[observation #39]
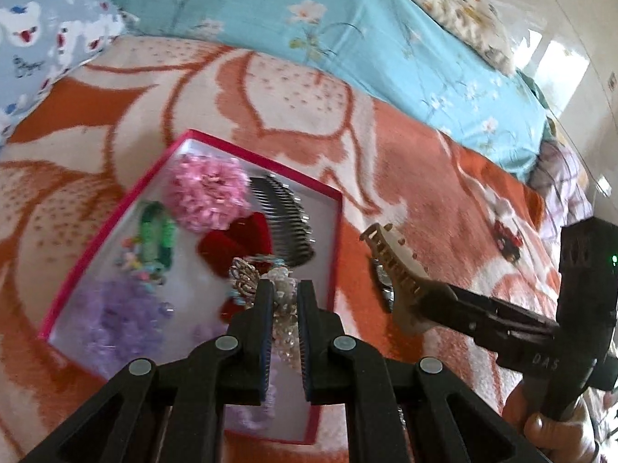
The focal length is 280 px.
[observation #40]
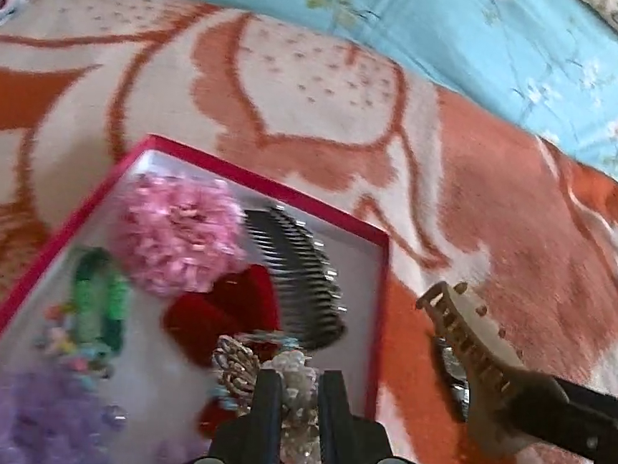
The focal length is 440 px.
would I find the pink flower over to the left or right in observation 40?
left
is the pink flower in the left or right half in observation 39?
left
